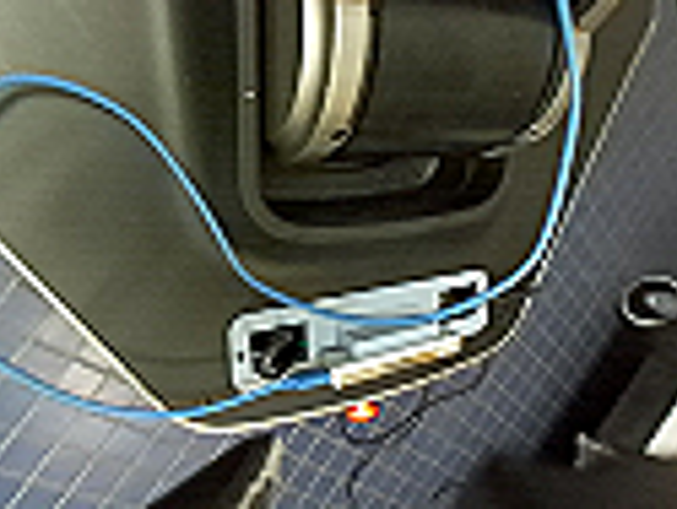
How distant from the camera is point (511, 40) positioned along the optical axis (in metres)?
0.246

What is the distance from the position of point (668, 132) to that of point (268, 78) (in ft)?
3.663

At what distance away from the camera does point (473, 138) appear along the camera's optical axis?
0.277m

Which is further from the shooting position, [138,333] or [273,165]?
[273,165]

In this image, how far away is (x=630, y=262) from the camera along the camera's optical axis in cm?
111.5

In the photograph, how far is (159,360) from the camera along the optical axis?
273 mm

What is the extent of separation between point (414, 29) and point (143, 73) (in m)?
0.138

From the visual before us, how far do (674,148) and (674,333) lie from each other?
0.416 m

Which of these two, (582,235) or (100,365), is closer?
(100,365)

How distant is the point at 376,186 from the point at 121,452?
501 mm

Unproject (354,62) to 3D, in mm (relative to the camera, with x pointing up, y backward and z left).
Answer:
(82, -211, -7)

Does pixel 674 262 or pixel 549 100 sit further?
pixel 674 262

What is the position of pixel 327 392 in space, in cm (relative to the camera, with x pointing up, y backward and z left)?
(-9.5, -33.0, 0.7)

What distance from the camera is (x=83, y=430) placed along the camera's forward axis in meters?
0.587

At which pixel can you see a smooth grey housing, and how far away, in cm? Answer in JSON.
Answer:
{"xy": [89, 230], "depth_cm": 24.7}

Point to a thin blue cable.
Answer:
(159,148)

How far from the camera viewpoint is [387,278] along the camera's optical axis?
34.4 centimetres

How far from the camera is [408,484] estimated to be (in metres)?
0.926

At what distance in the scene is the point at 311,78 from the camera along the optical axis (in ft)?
0.707
